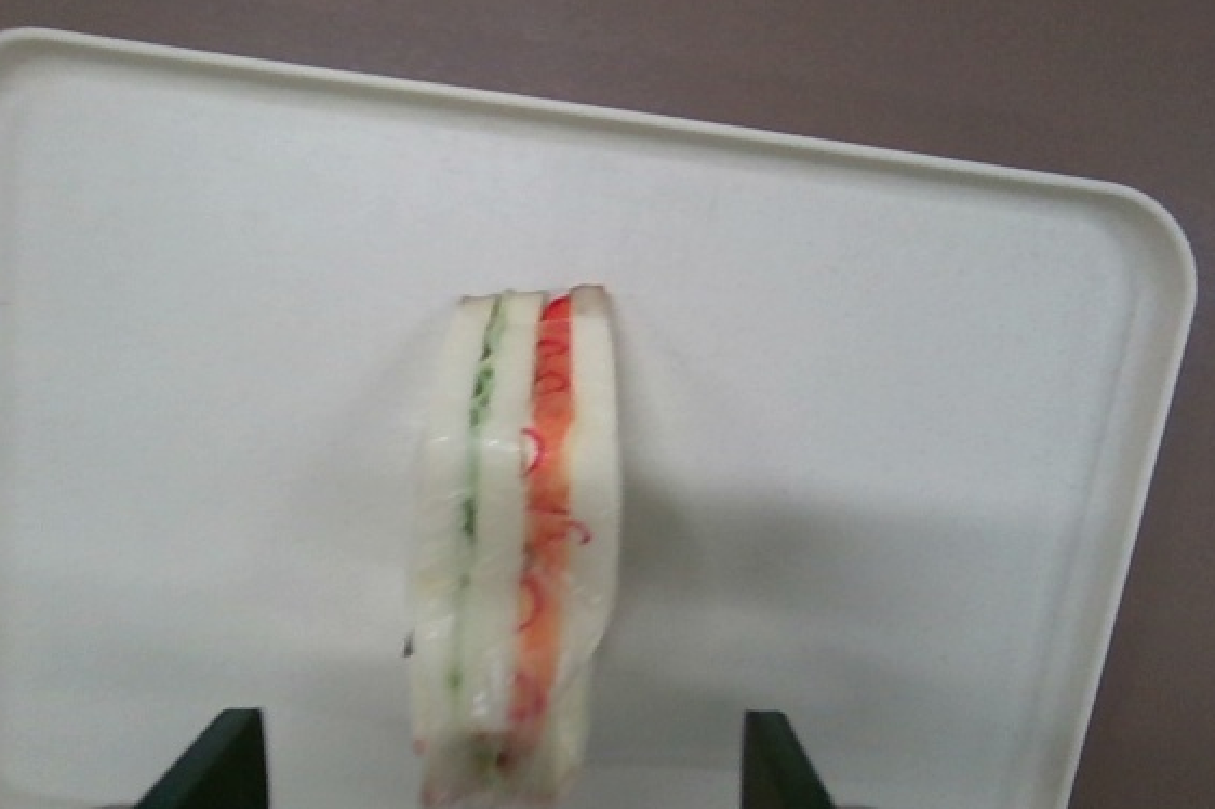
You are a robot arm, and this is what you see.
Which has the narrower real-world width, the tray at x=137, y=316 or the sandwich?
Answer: The sandwich
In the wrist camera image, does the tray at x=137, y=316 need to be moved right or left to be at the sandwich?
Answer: Right
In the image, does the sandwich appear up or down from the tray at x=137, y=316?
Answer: Down
